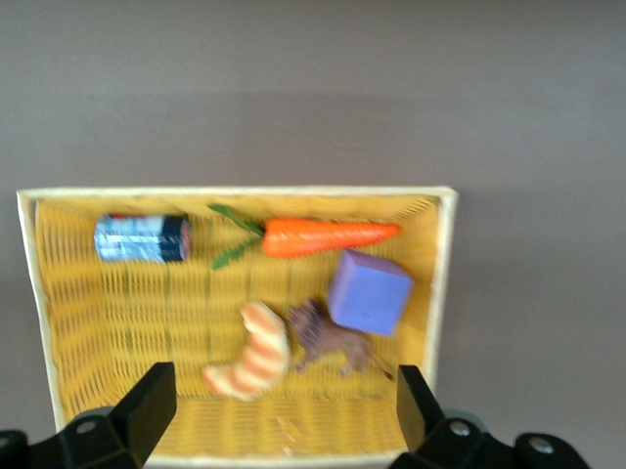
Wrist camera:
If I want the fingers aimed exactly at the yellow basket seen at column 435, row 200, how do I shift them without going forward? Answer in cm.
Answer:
Move 12.6 centimeters right and 7.0 centimeters up.
